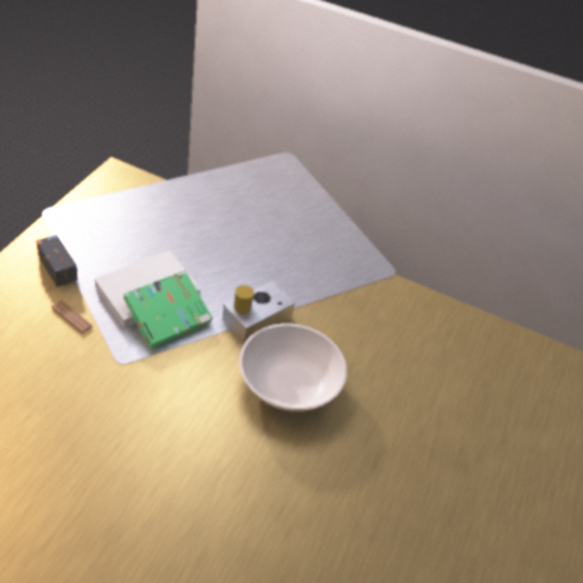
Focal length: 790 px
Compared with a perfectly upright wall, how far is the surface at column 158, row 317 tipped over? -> 71°.
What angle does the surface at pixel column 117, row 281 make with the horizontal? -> 0°.
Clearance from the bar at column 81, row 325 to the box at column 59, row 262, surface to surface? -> 0.028 meters.
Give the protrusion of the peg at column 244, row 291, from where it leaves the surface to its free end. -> 0.032 meters.
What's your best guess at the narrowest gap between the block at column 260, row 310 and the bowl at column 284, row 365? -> 0.018 meters.
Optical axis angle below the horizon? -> 45°.
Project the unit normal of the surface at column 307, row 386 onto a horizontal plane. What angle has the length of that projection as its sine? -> 1°.
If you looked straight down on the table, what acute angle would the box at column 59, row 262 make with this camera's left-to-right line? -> 56°.
